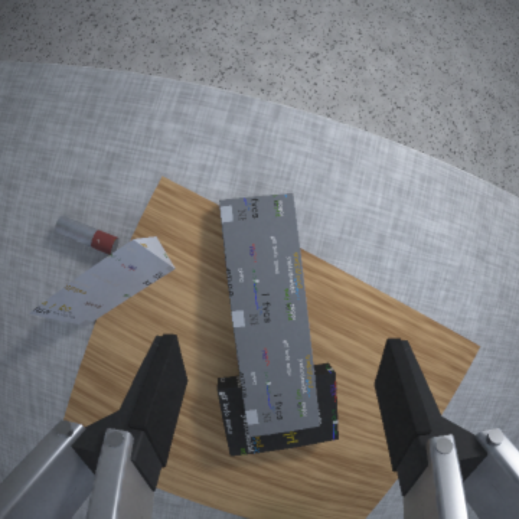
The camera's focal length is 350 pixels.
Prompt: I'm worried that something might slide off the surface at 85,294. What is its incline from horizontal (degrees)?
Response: About 66 degrees.

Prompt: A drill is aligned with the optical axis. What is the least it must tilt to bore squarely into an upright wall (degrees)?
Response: About 83 degrees.

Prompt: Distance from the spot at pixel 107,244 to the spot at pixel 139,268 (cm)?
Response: About 3.6 cm.

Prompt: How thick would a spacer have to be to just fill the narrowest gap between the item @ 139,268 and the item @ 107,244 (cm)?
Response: About 0.6 cm.

